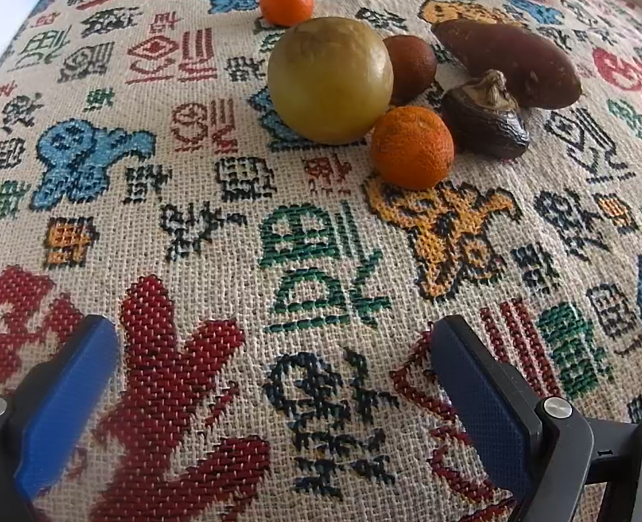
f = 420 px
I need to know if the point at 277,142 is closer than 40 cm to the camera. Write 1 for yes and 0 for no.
1
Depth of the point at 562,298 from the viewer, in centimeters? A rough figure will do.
13 cm
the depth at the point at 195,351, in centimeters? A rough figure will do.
11 cm
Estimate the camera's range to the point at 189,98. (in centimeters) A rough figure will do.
18 cm
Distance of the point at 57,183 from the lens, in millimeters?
145 mm
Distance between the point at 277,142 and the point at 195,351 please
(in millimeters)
91 mm
